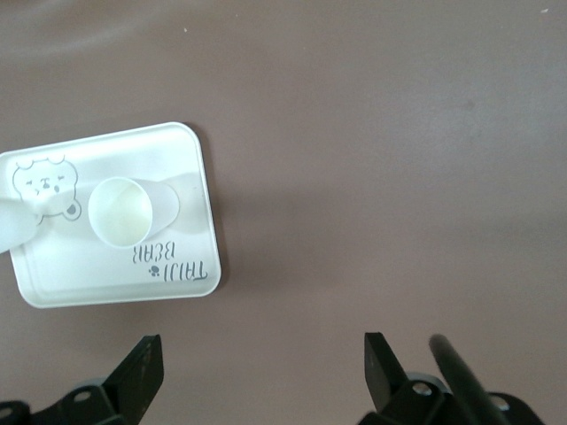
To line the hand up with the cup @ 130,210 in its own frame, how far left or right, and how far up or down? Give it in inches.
7.1 inches to the left, then 1.3 inches up.

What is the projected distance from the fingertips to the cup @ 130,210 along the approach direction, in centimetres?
Approx. 26.9 centimetres.

